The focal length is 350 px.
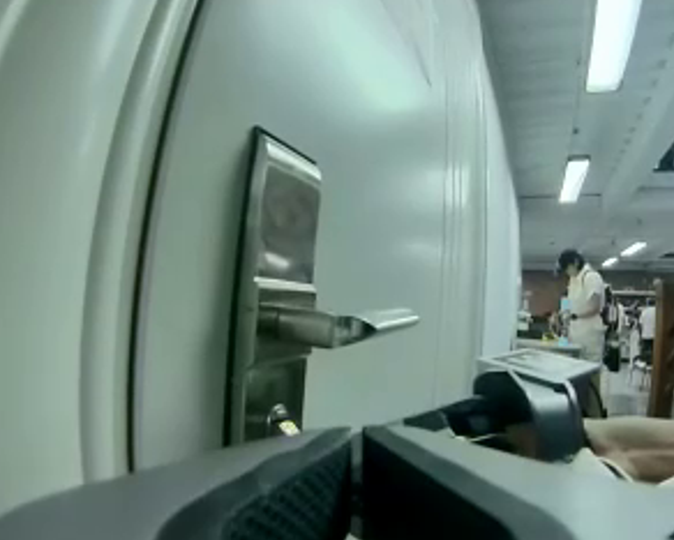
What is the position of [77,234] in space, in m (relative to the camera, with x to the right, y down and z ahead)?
(-0.107, -0.014, 0.126)

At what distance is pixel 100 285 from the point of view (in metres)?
0.141

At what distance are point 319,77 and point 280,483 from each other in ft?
0.999

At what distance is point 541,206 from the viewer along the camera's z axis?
3435 mm

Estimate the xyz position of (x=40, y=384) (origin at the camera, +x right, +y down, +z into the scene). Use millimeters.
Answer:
(-115, 45, 109)

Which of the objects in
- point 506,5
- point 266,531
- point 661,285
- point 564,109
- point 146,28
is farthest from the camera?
point 564,109

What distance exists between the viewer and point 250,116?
0.717ft

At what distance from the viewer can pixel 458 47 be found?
0.778m

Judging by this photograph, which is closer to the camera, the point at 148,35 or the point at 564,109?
the point at 148,35

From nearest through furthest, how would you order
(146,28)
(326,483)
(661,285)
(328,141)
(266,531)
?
(266,531) → (326,483) → (146,28) → (328,141) → (661,285)

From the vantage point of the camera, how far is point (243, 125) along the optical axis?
21.4 cm

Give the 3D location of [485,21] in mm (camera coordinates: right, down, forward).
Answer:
(808, -1368, 1567)

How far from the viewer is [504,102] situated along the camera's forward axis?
226.8cm

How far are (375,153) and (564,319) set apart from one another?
291.9 centimetres

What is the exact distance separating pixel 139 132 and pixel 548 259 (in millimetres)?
4411

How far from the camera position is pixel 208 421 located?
0.648 feet

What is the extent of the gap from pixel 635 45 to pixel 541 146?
1.404 meters

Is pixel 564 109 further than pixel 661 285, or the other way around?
pixel 564 109

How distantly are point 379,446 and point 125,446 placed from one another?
0.137 metres

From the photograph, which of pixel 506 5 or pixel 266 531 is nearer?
pixel 266 531

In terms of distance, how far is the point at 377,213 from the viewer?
1.291ft

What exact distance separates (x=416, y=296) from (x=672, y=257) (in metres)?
5.176

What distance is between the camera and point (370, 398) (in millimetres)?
391
